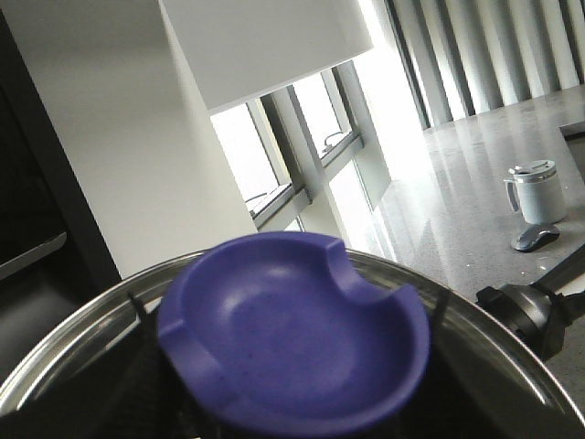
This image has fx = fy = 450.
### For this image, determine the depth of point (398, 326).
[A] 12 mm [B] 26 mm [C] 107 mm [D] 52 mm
C

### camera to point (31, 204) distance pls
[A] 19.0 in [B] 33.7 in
A

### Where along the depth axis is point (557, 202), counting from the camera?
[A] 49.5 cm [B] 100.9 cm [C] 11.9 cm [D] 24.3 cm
B

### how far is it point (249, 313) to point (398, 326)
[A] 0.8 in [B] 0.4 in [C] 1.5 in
C

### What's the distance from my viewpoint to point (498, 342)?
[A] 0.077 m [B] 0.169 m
B

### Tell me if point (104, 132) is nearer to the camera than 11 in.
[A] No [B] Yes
A

